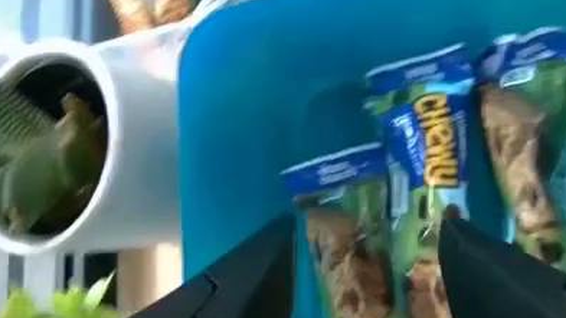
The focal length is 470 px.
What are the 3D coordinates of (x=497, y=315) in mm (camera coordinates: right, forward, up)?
(35, 73, -26)

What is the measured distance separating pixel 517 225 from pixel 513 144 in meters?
0.03

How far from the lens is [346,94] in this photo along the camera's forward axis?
0.601 feet

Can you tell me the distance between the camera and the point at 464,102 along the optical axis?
0.495ft

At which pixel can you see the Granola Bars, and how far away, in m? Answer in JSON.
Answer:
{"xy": [425, 184], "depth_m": 0.155}

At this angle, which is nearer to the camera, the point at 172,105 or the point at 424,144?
the point at 424,144

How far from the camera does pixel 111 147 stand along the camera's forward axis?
0.16m

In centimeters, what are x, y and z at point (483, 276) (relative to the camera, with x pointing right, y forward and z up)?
(3.5, 7.7, -2.0)

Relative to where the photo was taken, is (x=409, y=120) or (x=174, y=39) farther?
(x=174, y=39)

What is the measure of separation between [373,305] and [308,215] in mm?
43

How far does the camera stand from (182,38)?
0.613 feet

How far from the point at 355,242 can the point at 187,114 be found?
2.99 inches

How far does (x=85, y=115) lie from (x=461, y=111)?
0.434 feet

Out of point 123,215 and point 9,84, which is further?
point 9,84

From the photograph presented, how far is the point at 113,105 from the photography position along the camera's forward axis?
161 millimetres

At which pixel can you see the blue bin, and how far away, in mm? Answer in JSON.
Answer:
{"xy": [244, 112], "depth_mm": 182}

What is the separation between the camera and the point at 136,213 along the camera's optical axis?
16.8 centimetres

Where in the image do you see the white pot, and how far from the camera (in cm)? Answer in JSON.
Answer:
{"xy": [144, 143], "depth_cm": 16.6}

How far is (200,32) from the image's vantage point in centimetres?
15.6

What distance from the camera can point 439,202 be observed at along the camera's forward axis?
5.94 inches
